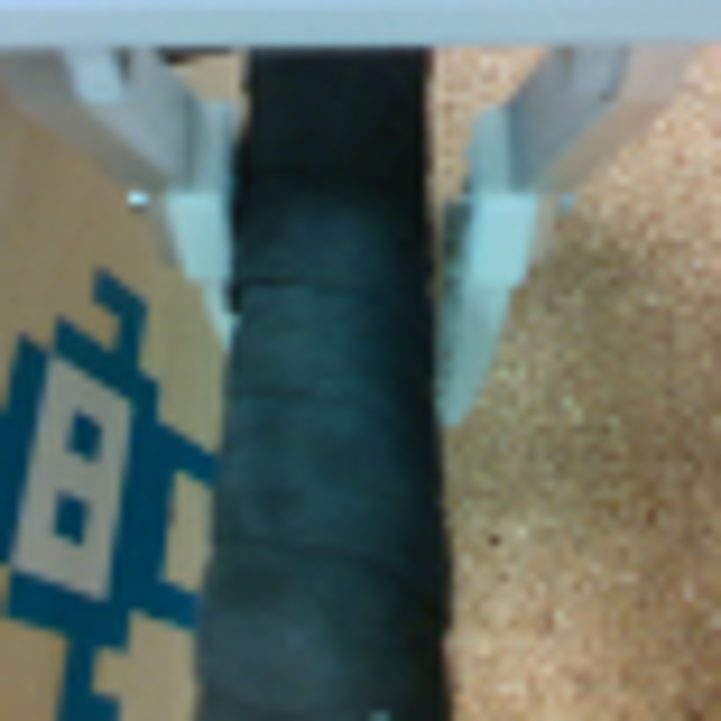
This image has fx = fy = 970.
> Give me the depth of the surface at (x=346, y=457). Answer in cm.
11.3 cm
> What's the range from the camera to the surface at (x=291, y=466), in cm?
11.4 cm
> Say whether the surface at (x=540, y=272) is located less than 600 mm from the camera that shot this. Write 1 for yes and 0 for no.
1
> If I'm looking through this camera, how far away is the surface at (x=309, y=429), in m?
0.116 m
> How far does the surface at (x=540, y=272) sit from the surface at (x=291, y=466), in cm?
18.1 cm
